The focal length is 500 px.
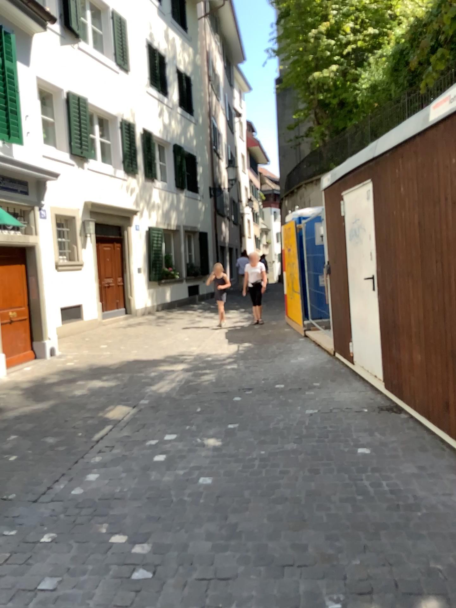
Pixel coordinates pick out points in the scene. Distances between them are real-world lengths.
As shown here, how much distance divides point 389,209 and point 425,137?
2.91 ft

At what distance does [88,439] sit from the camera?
448cm

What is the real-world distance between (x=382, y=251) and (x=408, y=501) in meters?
2.36

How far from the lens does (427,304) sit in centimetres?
368

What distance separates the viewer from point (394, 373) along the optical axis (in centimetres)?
455

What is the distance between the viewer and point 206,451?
3.98 meters

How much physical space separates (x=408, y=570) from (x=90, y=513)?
1.91m

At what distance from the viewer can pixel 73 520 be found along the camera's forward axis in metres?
3.08

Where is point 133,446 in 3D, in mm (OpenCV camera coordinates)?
(-816, 1227, 4230)

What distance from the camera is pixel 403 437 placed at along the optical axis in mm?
3926

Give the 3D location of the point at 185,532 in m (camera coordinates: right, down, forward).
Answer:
(-0.25, 1.30, 2.82)

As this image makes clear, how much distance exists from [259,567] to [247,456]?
4.45 ft

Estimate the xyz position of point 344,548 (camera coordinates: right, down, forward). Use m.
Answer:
(0.59, 1.26, 2.55)

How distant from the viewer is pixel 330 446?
387 cm

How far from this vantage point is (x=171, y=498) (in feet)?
10.6

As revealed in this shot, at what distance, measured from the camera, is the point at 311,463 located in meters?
3.59

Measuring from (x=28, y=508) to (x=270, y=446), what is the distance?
5.93ft
